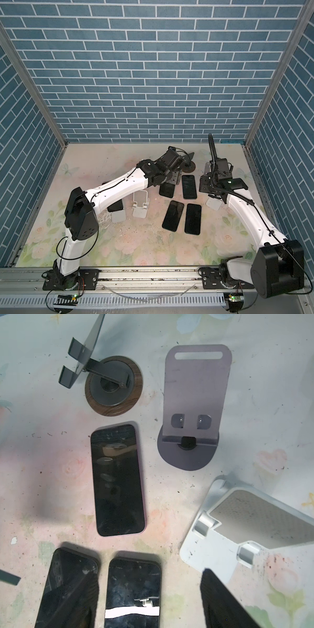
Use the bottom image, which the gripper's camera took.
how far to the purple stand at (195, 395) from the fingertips 15.8 centimetres
